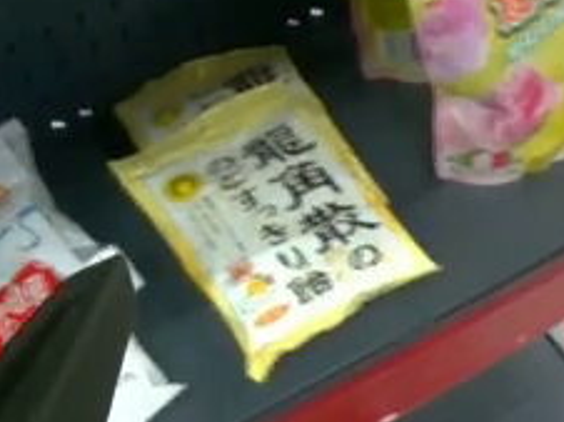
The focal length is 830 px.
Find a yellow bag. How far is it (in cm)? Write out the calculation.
Pixel: (258, 196)
Opposite edges: (190, 273), (358, 160)
Apparent size = √((358 − 190)² + (273 − 160)²) = 202 px
True size ≈ 13.5 cm
Depth = focal length × true size ÷ apparent size = 830 × 13.5 ÷ 202 = 55.5 cm
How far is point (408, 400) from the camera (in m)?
0.523
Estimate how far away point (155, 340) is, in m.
0.500
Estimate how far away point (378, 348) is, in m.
0.502
